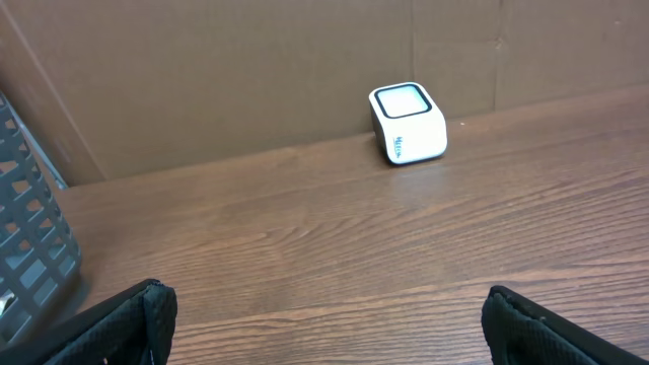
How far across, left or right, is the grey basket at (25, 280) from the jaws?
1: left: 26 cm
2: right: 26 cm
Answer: 1
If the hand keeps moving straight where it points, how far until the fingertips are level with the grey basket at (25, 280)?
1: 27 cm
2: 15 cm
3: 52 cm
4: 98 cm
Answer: 2
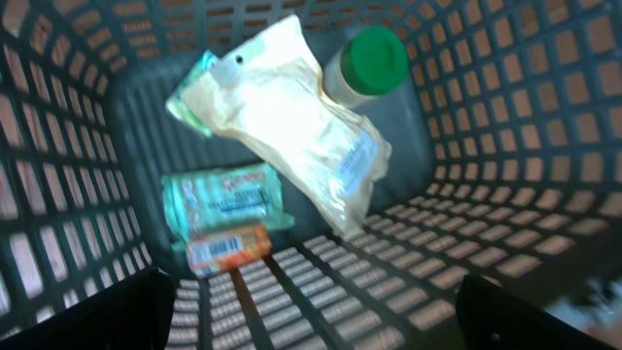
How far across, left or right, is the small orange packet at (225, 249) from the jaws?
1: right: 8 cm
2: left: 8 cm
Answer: 2
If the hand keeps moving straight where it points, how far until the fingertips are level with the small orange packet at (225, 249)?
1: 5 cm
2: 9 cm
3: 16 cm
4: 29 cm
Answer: 3
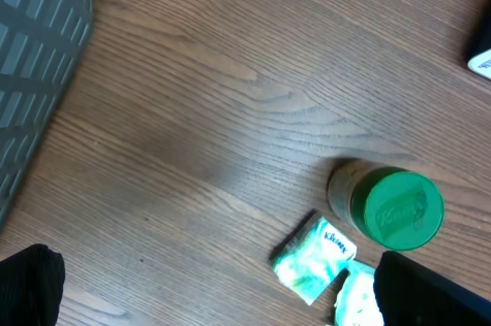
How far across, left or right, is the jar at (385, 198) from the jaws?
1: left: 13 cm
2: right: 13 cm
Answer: 2
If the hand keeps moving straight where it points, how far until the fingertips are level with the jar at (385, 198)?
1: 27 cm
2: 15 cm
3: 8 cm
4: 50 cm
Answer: 2
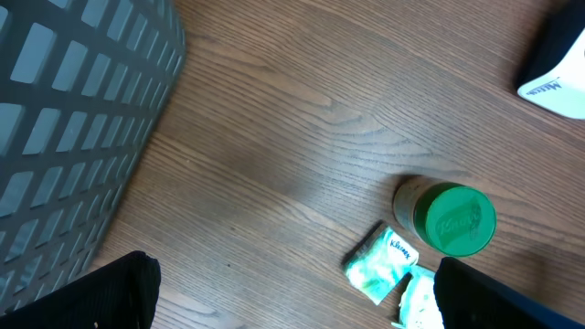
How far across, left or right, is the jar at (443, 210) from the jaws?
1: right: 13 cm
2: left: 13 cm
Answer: 1
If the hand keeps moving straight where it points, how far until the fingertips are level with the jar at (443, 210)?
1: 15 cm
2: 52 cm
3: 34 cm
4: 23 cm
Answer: 1
